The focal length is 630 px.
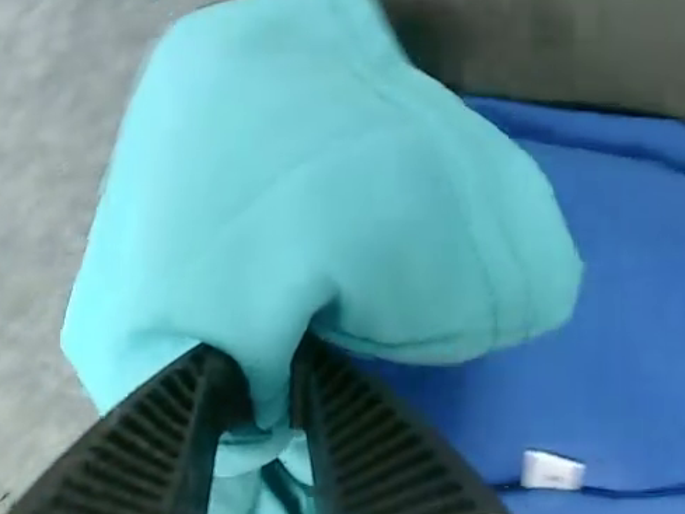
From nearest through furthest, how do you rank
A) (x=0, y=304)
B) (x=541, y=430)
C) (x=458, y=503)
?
(x=458, y=503)
(x=541, y=430)
(x=0, y=304)

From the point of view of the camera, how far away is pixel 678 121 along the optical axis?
21.7cm

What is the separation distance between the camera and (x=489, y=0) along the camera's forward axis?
223 mm

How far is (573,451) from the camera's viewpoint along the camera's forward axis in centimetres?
20.7

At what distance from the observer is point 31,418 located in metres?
0.266

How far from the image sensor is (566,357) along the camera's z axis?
0.213 metres

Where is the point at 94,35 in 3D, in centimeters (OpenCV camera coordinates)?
(-9.9, -8.8, 24.9)

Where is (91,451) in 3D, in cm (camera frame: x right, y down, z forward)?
(-3.7, 2.9, 9.3)

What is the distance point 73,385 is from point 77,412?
0.011 meters

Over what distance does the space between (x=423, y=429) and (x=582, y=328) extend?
0.133m

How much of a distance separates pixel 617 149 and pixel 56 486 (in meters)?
0.198

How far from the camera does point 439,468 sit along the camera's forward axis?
0.307 feet

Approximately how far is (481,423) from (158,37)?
0.606 feet

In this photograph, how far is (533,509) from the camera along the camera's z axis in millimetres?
207

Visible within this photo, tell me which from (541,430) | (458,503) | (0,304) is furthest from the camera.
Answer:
(0,304)

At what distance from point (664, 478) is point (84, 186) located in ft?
0.767

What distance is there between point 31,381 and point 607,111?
0.248 meters

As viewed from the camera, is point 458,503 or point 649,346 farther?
point 649,346

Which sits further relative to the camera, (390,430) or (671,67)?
(671,67)

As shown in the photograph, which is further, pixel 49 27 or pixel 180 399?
pixel 49 27

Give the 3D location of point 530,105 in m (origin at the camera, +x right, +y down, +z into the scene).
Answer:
(0.064, -0.052, 0.223)

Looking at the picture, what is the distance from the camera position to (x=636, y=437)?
212mm

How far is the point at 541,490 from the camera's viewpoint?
207 mm
